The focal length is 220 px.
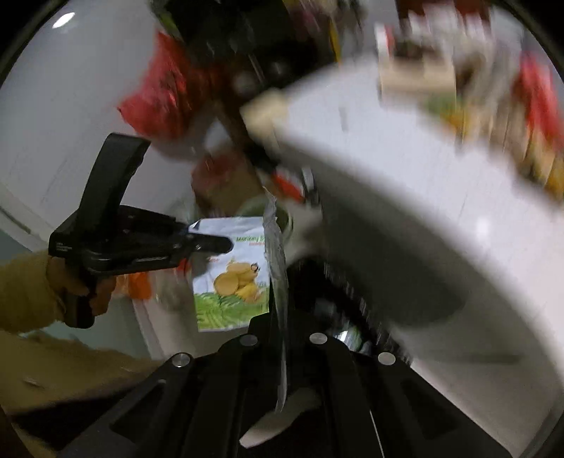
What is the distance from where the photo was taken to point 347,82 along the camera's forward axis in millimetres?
192

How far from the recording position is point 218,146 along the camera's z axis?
105.8 centimetres

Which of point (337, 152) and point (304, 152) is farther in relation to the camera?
point (304, 152)

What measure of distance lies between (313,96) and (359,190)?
5.11 inches

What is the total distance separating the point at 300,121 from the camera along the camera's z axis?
17.7cm

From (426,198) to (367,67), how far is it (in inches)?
9.12

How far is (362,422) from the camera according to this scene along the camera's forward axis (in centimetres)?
4.0

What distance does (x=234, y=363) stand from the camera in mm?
66

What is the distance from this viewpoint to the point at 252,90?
22.22 inches

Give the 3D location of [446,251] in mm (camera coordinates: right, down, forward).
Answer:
(102, 4, 109)

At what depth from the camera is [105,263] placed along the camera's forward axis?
0.110 meters

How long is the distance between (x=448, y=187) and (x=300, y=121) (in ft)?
0.455

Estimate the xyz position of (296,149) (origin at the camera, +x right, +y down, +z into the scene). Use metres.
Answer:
(0.012, -0.084, 0.178)

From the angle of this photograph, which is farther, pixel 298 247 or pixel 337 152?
pixel 298 247

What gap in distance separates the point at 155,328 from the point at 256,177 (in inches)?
40.36

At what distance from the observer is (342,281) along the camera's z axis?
0.485 m

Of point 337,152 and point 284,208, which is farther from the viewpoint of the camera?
point 284,208

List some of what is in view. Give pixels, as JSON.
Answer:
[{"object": "clear wrapper", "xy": [276, 253]}]
